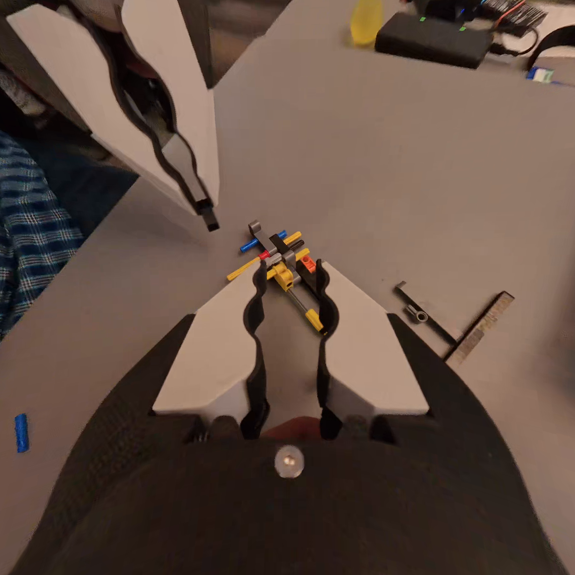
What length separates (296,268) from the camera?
20.1cm

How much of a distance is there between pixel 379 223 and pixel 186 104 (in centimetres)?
16.4

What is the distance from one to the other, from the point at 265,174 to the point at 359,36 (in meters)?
0.27

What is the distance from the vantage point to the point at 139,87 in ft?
1.02

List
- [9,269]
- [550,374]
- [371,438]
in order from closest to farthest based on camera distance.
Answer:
[371,438]
[550,374]
[9,269]

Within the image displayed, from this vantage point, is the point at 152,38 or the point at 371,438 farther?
the point at 152,38

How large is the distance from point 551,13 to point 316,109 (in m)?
0.37

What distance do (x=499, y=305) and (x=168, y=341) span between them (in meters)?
0.21

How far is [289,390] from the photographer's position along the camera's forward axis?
17.5cm

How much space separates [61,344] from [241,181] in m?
0.20

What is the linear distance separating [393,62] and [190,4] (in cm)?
29.5

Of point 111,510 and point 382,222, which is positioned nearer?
point 111,510

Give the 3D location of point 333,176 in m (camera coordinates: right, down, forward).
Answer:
(0.045, -0.107, 0.241)

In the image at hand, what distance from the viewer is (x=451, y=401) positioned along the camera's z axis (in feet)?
0.21

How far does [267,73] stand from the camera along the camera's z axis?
0.31 meters

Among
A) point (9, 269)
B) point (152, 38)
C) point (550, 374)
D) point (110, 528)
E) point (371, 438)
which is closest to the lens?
point (110, 528)

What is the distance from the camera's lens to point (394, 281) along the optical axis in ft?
0.65

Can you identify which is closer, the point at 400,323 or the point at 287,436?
the point at 400,323

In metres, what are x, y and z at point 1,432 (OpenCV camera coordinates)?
(-0.197, 0.100, 0.180)

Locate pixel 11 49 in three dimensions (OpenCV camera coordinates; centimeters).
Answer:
(-11.0, -9.5, 10.3)

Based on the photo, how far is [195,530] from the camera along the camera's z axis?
0.136 ft

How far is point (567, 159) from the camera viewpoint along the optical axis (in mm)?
226

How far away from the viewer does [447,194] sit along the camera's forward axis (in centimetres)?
22.3
